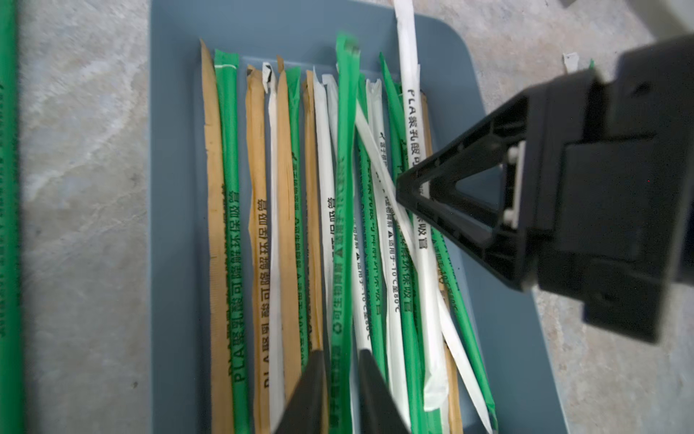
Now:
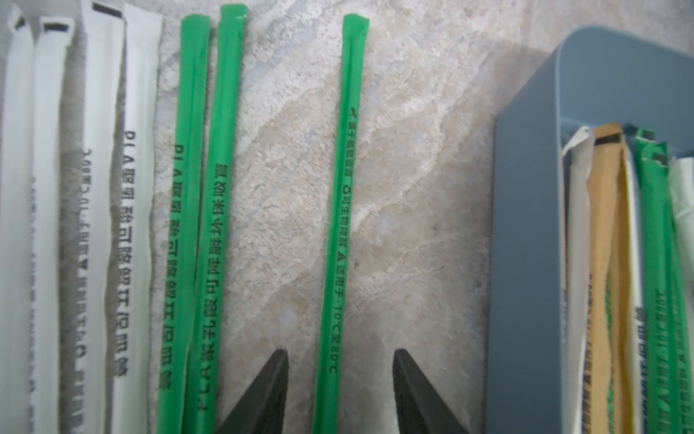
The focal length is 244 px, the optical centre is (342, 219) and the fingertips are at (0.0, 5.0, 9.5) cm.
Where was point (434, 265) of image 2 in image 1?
[137, 212]
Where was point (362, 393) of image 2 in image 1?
[60, 347]
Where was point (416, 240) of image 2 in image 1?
[112, 194]
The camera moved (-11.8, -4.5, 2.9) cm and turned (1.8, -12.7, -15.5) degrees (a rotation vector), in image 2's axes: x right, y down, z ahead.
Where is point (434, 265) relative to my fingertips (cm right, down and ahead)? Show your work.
In image 1: (137, 212)
Lens distortion: small
Corrected for the turn = (137, 212) rotated by (-1.8, 12.7, 15.5) degrees = (223, 180)
Shift in x = 223 - 434 = -211 px
Pixels from centre = 223 - 342 = -119 px
Depth = (focal length × move right - pixels from centre × move ahead) / shift = (244 × (-11.8) - (-119) × 2.9) / (-211) = (-2879.2 - (-345.1)) / (-211) = -2534.1 / (-211) = 12.0 cm
Right of the camera ≈ 4.5 cm
Down from the camera ≈ 2.1 cm
Offset = (right, down, depth) - fingertips = (4.5, 2.1, 12.0) - (0.0, 5.0, 9.5) = (4.5, -2.9, 2.5) cm
Between the fingers? no
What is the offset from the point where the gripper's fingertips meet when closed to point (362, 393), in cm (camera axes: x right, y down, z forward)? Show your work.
In image 1: (60, 347)
Lens distortion: small
Corrected for the turn = (60, 347) rotated by (-1.8, 12.7, 15.5) degrees = (141, 271)
Shift in x = 141 - 362 = -221 px
Pixels from centre = 141 - 342 = -201 px
Depth = (focal length × move right - pixels from centre × move ahead) / shift = (244 × (-11.8) - (-201) × 2.9) / (-221) = (-2879.2 - (-582.9)) / (-221) = -2296.3 / (-221) = 10.4 cm
Right of the camera ≈ 0.8 cm
Down from the camera ≈ 6.9 cm
Offset = (right, down, depth) - fingertips = (0.8, 6.9, 10.4) - (0.0, 5.0, 9.5) = (0.8, 1.9, 0.9) cm
Between the fingers? no
